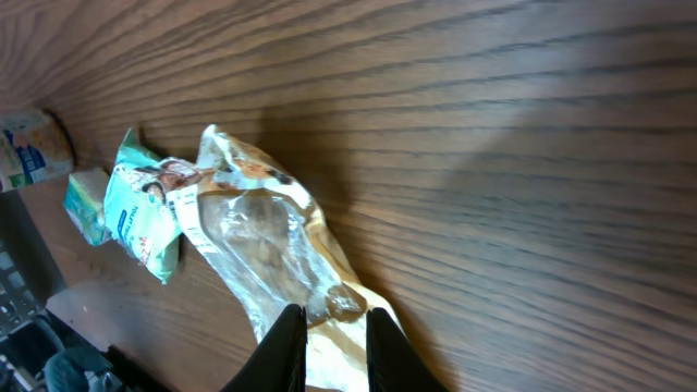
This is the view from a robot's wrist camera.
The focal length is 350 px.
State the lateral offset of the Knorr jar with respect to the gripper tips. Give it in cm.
left 28.1 cm

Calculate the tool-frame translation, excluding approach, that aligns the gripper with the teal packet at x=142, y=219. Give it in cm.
left 14.9 cm, then down 5.2 cm

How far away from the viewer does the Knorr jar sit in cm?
31.5 cm

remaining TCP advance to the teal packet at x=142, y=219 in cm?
15.3 cm

